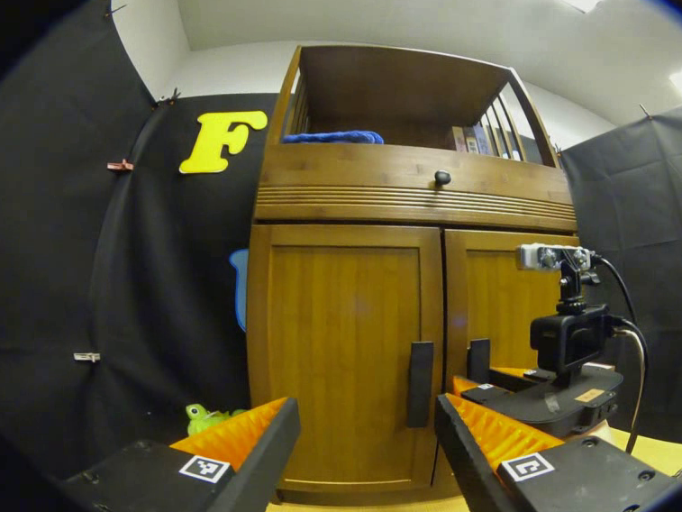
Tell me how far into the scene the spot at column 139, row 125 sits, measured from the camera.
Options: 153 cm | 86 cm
86 cm

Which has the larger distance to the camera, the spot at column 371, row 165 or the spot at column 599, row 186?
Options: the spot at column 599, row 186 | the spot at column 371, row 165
the spot at column 599, row 186

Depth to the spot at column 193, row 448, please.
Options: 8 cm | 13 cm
8 cm

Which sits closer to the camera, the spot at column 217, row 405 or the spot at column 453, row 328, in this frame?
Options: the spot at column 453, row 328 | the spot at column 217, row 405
the spot at column 453, row 328

